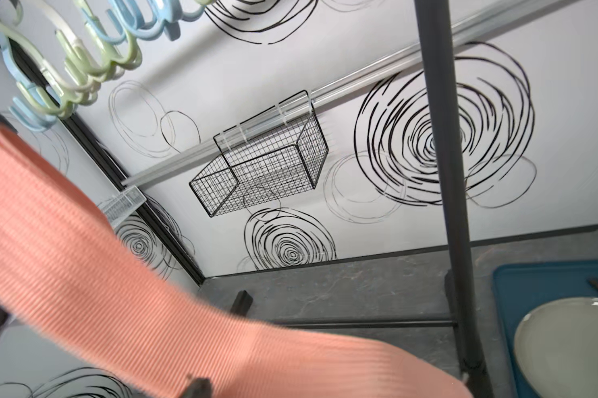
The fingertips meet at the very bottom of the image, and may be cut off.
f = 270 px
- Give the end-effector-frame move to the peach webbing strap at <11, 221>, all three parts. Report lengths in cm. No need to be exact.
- left 10 centimetres, up 5 centimetres and forward 3 centimetres
